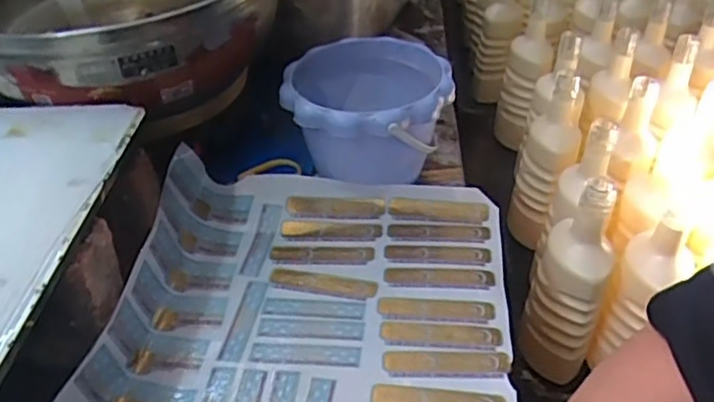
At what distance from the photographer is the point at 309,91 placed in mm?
713

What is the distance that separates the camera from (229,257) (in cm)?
57.3

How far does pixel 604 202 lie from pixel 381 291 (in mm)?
250

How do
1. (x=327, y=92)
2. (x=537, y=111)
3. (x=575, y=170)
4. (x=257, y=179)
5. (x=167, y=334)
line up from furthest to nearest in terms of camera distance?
(x=537, y=111), (x=575, y=170), (x=327, y=92), (x=257, y=179), (x=167, y=334)

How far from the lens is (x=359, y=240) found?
0.585 m

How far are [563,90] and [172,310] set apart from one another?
0.562m

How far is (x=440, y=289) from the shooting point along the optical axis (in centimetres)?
53.5

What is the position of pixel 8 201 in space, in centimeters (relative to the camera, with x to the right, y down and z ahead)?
(-23.8, 0.0, 43.6)

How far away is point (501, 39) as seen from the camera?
1.299 m

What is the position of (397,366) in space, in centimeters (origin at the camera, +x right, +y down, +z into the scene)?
(3.0, 12.3, 47.7)

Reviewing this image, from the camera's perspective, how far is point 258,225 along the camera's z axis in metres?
0.602

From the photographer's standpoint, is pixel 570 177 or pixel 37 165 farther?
pixel 570 177

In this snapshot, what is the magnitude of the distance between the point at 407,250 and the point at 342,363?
13.7 cm

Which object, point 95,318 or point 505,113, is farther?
point 505,113

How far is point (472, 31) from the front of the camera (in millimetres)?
1388

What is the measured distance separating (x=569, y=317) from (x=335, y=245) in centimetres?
28.3

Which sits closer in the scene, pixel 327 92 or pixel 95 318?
pixel 95 318

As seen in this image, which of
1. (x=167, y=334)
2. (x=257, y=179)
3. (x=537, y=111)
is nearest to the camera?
(x=167, y=334)

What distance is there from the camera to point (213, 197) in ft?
2.024

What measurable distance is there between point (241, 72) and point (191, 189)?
4.72 inches

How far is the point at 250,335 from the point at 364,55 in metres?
0.310

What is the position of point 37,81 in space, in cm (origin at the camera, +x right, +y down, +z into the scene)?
(-25.5, -9.6, 51.0)

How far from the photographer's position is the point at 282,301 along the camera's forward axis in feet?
1.743
